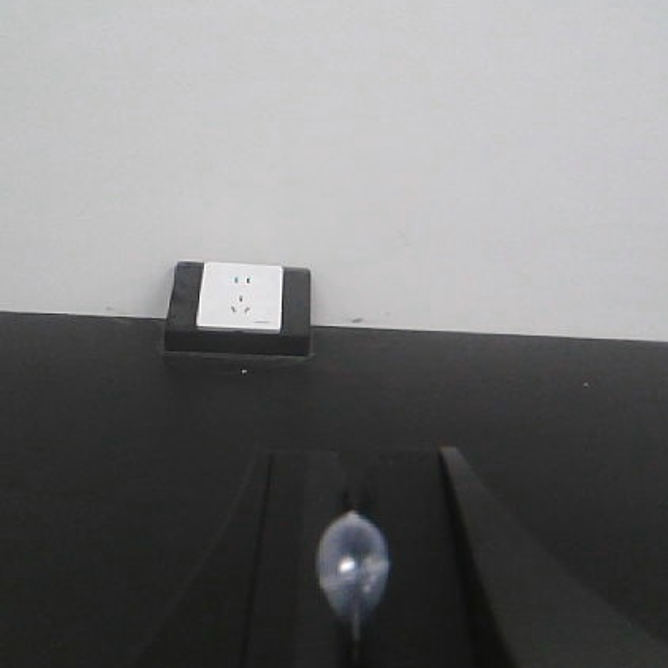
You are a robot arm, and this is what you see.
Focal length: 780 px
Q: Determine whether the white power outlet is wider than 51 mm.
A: Yes.
